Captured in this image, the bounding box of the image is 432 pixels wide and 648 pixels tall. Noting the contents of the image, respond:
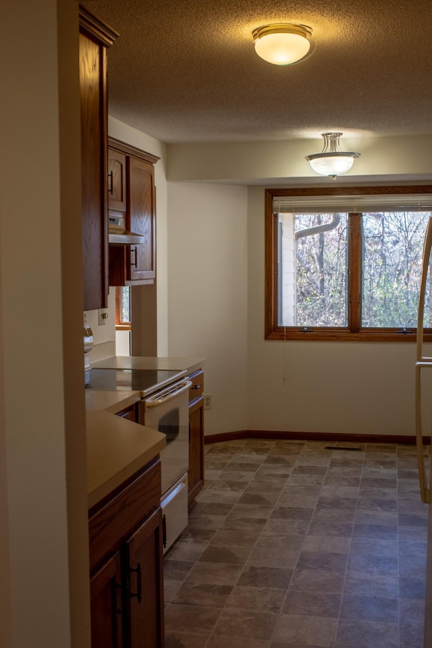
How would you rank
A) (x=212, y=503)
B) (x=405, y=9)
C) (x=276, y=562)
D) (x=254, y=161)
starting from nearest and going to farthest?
1. (x=405, y=9)
2. (x=276, y=562)
3. (x=212, y=503)
4. (x=254, y=161)

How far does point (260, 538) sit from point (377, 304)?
276 centimetres

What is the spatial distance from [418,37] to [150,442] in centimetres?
204

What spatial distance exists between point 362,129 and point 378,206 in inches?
40.8

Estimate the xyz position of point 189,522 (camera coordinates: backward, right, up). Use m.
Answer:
(-4.14, -0.16, -1.18)

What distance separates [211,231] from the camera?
589cm

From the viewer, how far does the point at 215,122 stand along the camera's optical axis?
4676 mm

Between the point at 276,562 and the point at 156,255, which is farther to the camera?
the point at 156,255

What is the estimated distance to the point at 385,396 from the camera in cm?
594

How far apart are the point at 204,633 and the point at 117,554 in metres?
1.15

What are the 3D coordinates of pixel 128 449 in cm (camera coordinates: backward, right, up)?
(-215, -27, -39)

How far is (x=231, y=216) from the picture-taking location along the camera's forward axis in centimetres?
599

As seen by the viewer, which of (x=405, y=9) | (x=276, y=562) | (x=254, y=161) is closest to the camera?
(x=405, y=9)

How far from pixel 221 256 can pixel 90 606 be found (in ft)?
14.6

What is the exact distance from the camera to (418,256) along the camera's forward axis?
5.89 metres

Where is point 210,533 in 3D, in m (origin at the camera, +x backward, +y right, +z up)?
(-3.95, -0.03, -1.19)

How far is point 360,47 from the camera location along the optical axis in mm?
3086

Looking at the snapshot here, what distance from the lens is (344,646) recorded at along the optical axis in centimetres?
273

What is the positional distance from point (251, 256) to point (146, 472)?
4.06 meters

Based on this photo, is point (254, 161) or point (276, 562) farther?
point (254, 161)

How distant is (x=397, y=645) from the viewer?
107 inches

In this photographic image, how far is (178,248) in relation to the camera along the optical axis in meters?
5.72

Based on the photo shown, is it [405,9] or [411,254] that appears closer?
[405,9]
